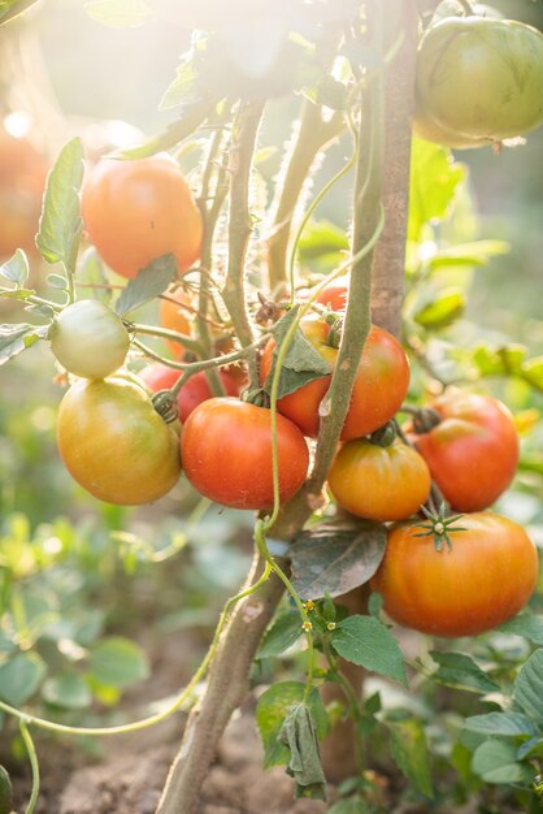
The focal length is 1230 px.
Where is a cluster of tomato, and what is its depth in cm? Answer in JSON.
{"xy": [242, 429], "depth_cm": 60.3}
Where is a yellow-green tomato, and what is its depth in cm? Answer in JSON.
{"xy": [117, 442], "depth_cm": 61.0}
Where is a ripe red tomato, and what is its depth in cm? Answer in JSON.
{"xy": [457, 576], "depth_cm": 64.1}
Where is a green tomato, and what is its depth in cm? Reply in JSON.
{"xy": [88, 340], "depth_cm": 58.5}
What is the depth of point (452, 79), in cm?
61.1
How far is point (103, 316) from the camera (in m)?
0.588
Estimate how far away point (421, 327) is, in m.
0.839
